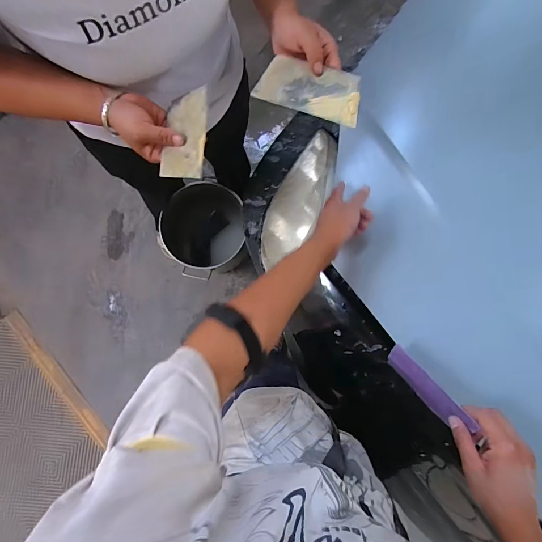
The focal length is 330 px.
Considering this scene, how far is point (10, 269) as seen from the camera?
1.43 meters

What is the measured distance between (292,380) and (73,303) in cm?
107.5

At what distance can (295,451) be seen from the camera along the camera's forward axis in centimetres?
43.8

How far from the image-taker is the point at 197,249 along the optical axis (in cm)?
124.3

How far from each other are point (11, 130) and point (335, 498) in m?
1.80

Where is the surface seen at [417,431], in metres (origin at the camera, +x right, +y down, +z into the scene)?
(0.267, 0.293, 0.610)

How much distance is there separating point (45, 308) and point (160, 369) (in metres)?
1.39

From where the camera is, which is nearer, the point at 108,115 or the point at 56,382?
the point at 108,115

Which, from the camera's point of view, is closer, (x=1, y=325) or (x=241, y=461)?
(x=241, y=461)

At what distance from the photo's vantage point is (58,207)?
1446 millimetres

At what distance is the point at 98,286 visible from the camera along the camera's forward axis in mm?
1441

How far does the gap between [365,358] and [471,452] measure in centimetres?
24.4

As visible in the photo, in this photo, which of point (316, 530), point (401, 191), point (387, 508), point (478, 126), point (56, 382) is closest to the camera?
point (316, 530)

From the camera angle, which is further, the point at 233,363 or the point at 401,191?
the point at 401,191

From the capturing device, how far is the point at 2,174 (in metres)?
1.44

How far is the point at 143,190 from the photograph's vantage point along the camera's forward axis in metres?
1.15

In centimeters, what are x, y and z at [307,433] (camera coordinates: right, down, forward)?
(5.1, 23.0, 47.2)

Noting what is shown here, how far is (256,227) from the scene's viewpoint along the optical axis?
2.925 ft

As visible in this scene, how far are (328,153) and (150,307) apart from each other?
1031mm

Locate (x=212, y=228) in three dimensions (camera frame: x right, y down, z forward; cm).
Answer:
(-22.0, -16.0, 126.6)

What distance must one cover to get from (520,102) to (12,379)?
6.264ft

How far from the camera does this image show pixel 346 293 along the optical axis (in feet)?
2.12

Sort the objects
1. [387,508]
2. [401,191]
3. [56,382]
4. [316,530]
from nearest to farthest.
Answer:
[316,530]
[387,508]
[401,191]
[56,382]
